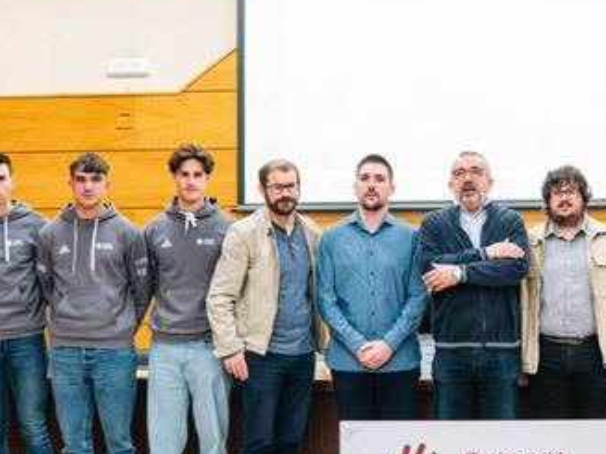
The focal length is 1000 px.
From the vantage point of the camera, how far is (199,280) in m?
3.94

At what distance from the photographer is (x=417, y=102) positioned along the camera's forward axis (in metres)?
6.23

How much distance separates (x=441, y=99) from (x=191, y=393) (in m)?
2.96

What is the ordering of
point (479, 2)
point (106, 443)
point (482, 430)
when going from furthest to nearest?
point (479, 2), point (106, 443), point (482, 430)

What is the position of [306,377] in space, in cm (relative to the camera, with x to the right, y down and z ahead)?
(2, 57, 385)

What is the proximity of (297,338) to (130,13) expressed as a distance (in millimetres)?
3563

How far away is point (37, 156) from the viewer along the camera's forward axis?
681cm

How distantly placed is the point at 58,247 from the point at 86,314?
29 cm

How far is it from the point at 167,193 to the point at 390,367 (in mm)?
3192

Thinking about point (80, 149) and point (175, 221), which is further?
point (80, 149)

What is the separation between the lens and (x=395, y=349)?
3724 millimetres

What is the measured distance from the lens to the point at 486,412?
3.68 m

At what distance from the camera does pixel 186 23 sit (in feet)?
21.7

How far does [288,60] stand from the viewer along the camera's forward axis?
21.0 ft

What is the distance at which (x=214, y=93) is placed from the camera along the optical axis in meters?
6.56

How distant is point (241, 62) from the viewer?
6.47 meters

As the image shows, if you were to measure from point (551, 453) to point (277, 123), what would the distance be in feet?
11.5

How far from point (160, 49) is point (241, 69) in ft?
1.87

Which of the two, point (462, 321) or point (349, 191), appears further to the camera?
point (349, 191)

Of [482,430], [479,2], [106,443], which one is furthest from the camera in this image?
[479,2]

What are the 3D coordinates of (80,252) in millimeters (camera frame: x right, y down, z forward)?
(-830, 99, 4045)

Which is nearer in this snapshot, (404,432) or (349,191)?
(404,432)

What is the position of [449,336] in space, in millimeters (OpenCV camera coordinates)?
(540, 405, 3657)
